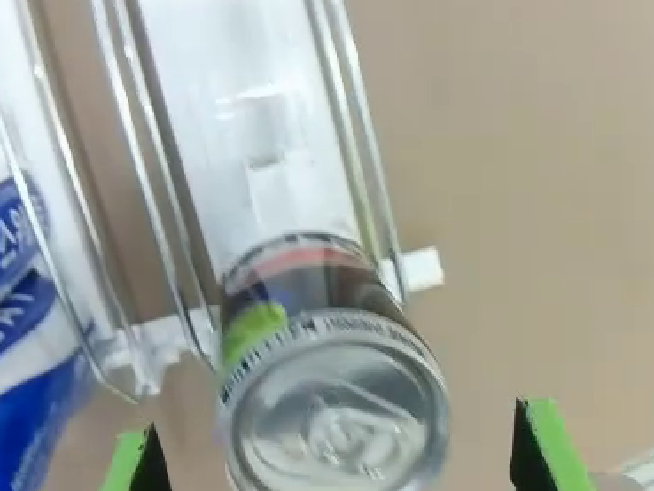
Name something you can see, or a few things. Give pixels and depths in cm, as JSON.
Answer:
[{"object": "dark can", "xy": [330, 405], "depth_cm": 14.0}]

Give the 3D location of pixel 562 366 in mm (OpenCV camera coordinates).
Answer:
(123, 63, 318)

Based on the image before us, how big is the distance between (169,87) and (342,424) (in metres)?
0.17

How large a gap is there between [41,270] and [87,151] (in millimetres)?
55

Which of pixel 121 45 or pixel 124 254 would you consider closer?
pixel 121 45

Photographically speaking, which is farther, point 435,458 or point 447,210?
point 447,210

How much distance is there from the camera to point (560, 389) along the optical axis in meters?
0.32

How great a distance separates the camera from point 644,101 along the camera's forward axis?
0.943ft

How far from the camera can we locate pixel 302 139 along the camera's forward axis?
0.871 ft

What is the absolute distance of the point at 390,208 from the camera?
28.4cm

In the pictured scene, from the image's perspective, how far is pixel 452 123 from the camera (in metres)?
0.28

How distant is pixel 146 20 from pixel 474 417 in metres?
0.24

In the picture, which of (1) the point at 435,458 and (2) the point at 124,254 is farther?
(2) the point at 124,254

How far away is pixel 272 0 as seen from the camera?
0.817 feet

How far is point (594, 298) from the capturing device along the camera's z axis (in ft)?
1.02

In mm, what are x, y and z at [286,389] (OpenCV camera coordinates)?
(-9, 31, 138)

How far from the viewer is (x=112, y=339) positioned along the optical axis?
0.28 meters

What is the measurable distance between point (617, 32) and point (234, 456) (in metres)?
0.26
